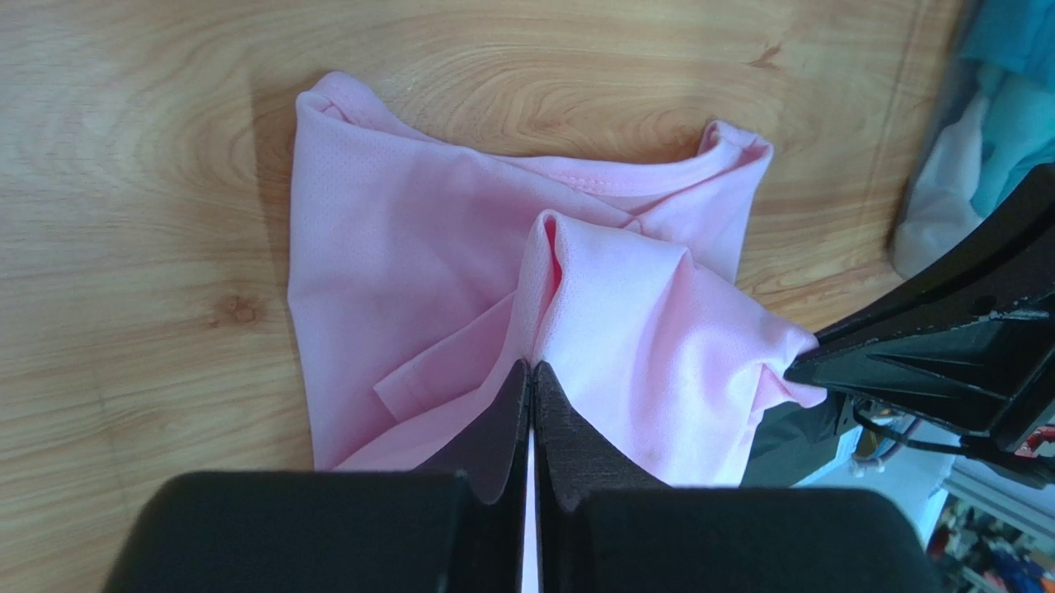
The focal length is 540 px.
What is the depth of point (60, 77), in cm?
13.0
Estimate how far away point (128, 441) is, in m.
0.165
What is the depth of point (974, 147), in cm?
37.1
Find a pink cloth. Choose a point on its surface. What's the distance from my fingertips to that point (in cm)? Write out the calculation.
Where the fingertips would meet: pixel (532, 370), depth ≈ 14.9 cm
Pink cloth: pixel (481, 260), depth ≈ 20.2 cm
Forward = object depth - fingertip depth = 20.2 - 14.9 = 5.3 cm
Right of the fingertips ≈ -1.9 cm
Down from the fingertips ≈ -3.4 cm
Distance = √(forward² + right² + down²) = √(5.3² + (-1.9)² + (-3.4)²) = 6.6 cm
